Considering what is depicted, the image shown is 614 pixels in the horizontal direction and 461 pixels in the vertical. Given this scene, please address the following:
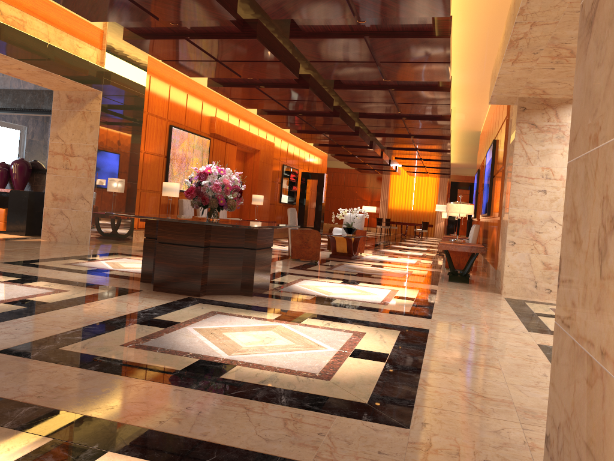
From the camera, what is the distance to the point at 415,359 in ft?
11.7

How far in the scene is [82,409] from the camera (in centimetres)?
229

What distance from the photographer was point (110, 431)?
2099 mm

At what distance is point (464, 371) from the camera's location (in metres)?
3.38

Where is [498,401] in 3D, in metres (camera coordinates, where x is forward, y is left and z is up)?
(2.84, -1.02, -1.03)

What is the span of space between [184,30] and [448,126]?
7.51 meters

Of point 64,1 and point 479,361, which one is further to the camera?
point 64,1

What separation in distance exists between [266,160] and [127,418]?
15.6 metres

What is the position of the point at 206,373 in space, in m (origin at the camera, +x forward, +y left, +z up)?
(2.91, 0.55, -0.90)

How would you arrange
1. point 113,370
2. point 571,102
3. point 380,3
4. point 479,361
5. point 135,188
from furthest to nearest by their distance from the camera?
point 135,188
point 571,102
point 380,3
point 479,361
point 113,370

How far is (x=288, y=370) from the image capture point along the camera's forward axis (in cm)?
308

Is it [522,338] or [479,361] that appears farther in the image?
[522,338]

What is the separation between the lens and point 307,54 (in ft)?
26.3

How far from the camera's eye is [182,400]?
2.48m

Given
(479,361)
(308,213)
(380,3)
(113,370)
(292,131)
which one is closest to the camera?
(113,370)

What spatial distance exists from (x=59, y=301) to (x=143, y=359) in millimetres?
1825

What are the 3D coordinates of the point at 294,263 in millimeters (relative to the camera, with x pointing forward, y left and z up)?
(9309, 215, -945)

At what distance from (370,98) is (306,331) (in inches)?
291

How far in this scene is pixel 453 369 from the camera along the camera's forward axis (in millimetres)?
3395

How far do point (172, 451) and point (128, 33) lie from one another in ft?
24.1

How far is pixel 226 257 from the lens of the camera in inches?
214

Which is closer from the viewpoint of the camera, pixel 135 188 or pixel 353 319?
pixel 353 319

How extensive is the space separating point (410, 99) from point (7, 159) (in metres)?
8.46
